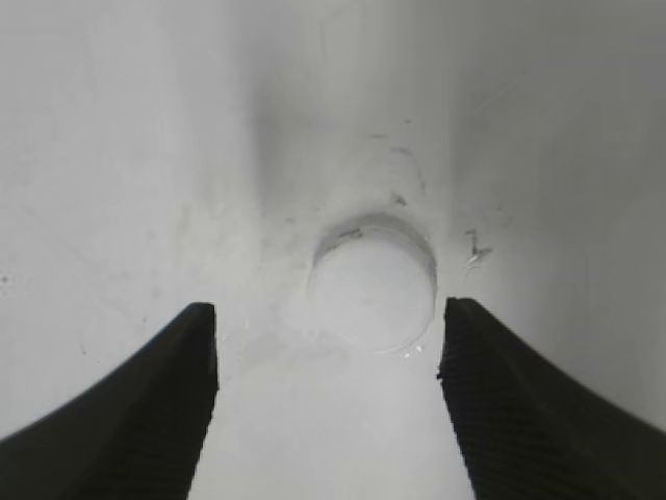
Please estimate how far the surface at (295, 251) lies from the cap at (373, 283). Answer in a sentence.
The real-world distance between the surface at (295, 251) and the cap at (373, 283) is approximately 2.6 centimetres.
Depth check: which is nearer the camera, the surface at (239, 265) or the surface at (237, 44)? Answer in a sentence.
Comparing the surface at (239, 265) and the surface at (237, 44), the smaller distance from the camera belongs to the surface at (237, 44).
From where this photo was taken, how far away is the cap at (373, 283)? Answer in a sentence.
The distance from the camera to the cap at (373, 283) is 15.2 centimetres.
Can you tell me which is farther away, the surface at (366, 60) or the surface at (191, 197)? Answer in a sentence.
Comparing the surface at (366, 60) with the surface at (191, 197), the object at greater depth is the surface at (191, 197).
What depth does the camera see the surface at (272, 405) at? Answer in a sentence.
In camera coordinates, the surface at (272, 405) has a depth of 17.8 centimetres.
